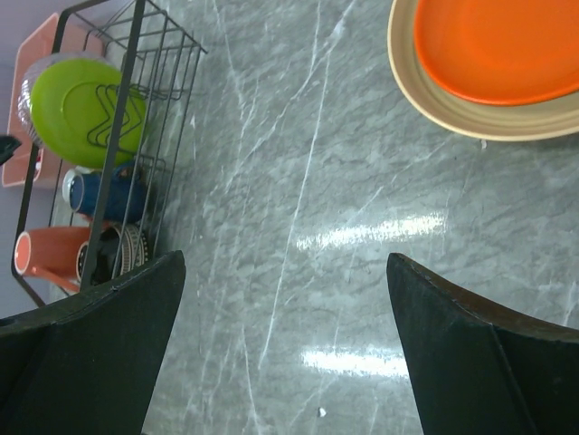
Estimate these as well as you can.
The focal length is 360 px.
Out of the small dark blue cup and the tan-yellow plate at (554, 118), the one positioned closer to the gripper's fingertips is the tan-yellow plate.
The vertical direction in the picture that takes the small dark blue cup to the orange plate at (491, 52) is up.
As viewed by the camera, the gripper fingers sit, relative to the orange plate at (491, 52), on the left.
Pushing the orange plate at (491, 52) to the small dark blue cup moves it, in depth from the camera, farther
